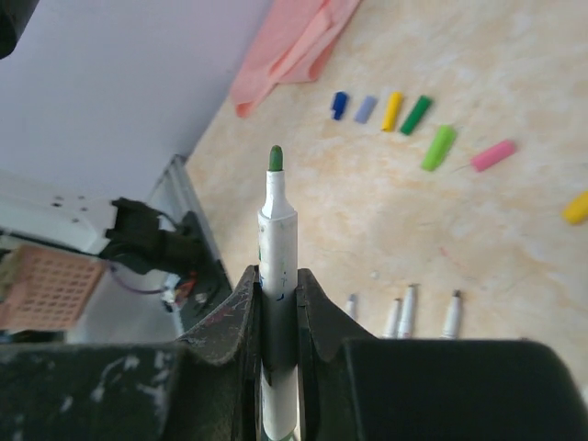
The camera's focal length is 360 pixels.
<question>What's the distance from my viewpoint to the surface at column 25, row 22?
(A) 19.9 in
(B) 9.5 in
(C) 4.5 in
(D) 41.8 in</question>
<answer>B</answer>
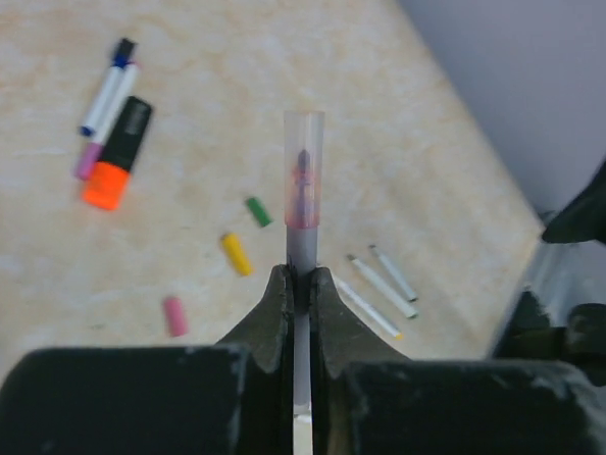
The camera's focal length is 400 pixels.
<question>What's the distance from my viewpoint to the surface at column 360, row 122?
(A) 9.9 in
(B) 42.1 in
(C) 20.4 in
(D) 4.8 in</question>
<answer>C</answer>
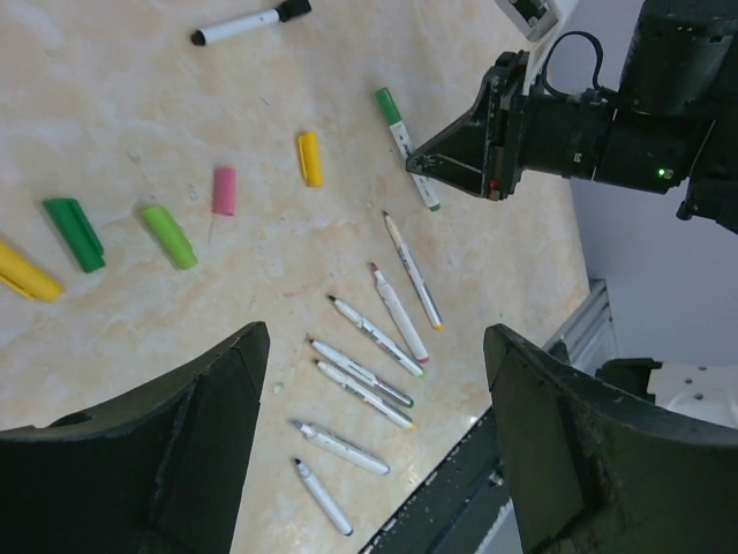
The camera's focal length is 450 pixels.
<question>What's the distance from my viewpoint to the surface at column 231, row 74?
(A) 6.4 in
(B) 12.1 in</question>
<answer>B</answer>
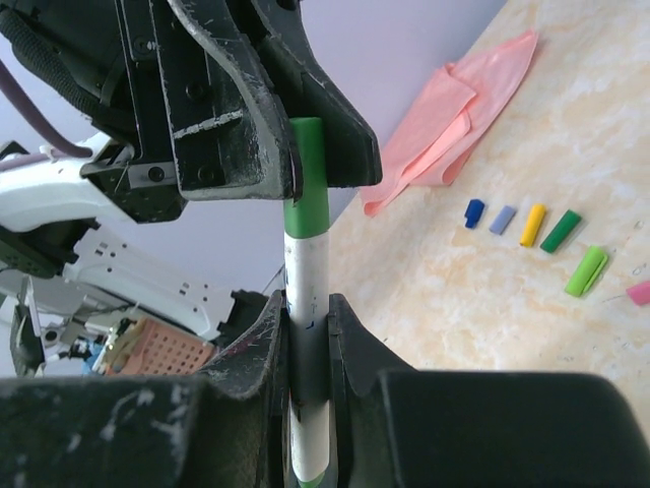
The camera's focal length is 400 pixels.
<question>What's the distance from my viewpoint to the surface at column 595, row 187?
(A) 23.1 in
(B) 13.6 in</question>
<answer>B</answer>
